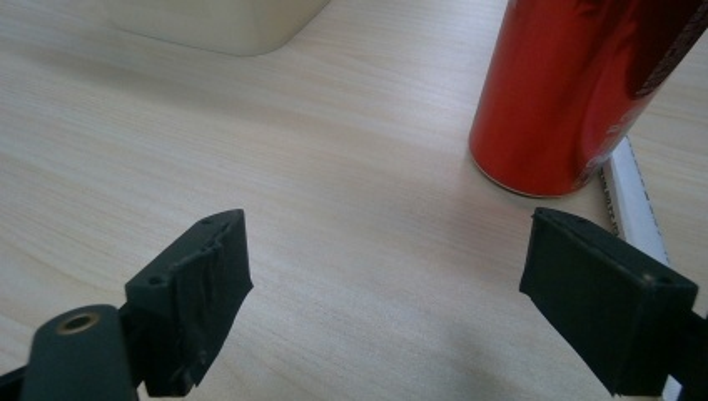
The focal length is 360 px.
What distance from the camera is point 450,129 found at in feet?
0.609

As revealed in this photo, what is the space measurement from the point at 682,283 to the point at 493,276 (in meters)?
0.078

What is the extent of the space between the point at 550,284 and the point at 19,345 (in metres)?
0.167

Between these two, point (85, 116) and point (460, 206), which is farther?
point (85, 116)

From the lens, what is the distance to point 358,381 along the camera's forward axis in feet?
0.382

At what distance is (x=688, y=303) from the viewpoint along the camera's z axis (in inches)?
2.38

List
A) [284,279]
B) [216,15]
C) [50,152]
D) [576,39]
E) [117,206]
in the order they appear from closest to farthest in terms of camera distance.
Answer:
[576,39] < [284,279] < [117,206] < [50,152] < [216,15]

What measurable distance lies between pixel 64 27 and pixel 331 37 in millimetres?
194

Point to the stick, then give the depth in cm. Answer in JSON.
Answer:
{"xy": [633, 201], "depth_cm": 14.3}

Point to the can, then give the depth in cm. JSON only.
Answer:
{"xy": [576, 91], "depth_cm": 11.8}

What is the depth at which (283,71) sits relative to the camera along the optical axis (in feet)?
0.719

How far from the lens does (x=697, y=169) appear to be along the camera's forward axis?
0.166 metres

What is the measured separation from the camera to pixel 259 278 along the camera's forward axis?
0.456 ft

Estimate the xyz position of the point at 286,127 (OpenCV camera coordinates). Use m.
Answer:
(-0.034, -0.039, 0.189)

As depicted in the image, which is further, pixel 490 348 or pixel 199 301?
pixel 490 348

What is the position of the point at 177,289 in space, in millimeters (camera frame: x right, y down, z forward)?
(-31, 16, 64)

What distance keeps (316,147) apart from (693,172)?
175 millimetres

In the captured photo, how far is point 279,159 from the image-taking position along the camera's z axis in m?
0.176

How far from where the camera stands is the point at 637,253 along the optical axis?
6.9 centimetres
